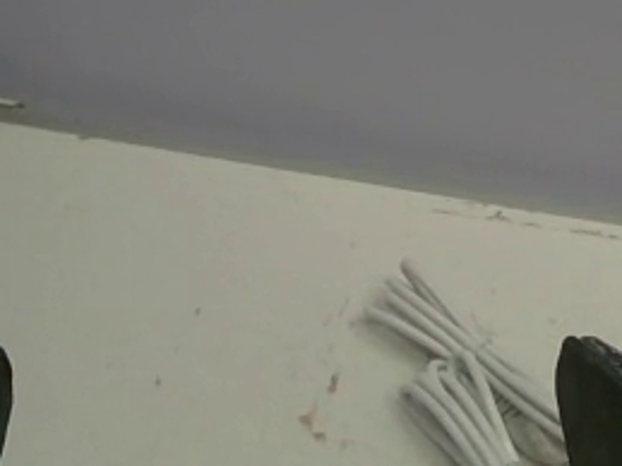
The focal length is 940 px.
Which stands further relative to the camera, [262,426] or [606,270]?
[606,270]

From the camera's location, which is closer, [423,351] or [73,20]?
[423,351]

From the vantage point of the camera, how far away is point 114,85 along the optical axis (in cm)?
74.5

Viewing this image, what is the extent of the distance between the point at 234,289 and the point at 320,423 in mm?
119

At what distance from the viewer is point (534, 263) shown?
68.5 centimetres

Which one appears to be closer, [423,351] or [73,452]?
[73,452]

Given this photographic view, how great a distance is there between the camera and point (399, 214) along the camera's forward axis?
70.8 cm

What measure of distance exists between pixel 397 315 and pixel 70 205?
247 mm

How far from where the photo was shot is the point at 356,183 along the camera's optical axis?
730 millimetres

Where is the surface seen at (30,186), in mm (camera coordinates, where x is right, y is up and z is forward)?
(-205, 34, 688)

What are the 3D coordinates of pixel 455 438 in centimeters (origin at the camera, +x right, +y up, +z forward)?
(8.2, -11.6, 53.3)

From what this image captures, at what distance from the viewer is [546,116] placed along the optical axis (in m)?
0.712

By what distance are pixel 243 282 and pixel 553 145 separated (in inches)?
10.70

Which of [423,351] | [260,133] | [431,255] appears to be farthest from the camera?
[260,133]

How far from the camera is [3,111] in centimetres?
76.0

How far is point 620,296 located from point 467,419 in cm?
20.0

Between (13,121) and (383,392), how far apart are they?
37.7cm

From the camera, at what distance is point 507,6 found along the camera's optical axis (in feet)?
2.149

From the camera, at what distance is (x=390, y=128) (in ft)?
2.420

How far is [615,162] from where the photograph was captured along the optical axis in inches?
28.80

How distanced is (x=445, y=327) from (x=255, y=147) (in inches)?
9.74

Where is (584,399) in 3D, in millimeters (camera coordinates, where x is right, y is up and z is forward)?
(39, -24, 133)

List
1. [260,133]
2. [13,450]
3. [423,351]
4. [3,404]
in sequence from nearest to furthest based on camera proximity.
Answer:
[3,404] < [13,450] < [423,351] < [260,133]
